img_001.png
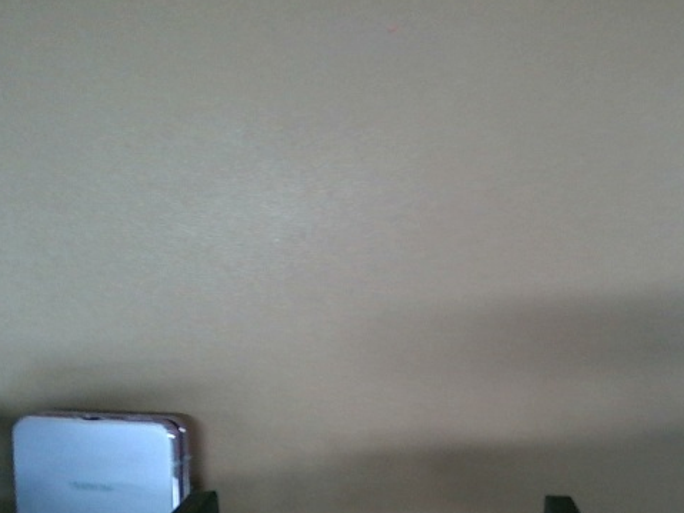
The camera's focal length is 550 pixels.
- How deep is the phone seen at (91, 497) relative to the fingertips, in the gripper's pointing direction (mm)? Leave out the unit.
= 74
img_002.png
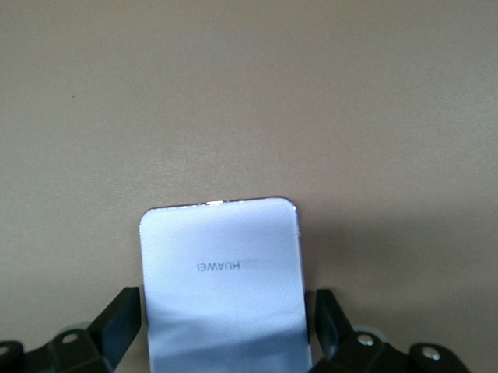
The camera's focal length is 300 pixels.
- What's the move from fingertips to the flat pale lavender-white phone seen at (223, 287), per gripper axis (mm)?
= left: 2, then up: 16, then back: 23
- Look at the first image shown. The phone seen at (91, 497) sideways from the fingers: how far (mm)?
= left: 134
